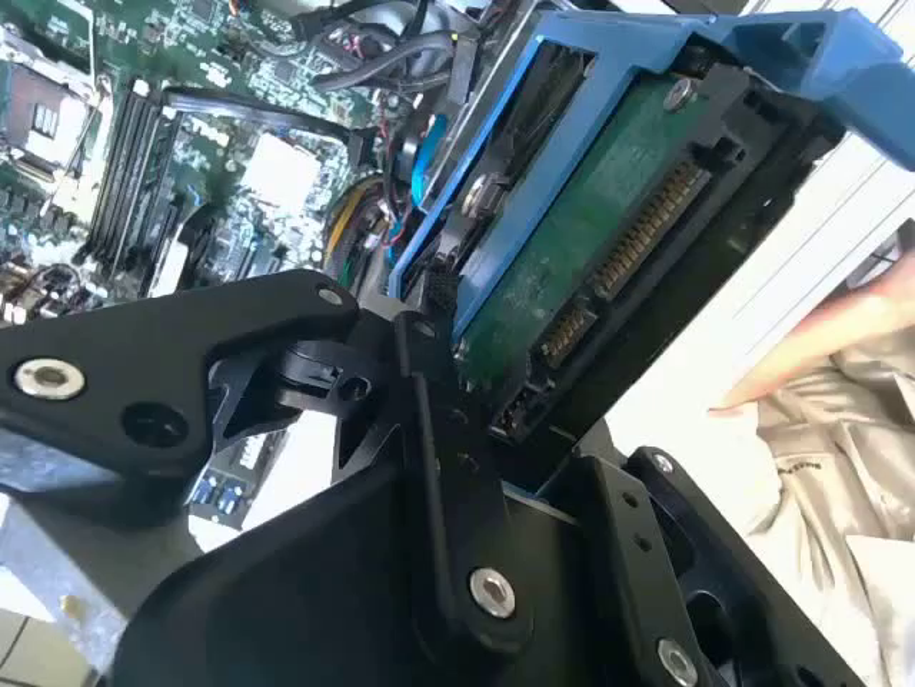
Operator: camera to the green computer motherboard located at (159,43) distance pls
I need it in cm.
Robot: I'd say 36.7 cm.
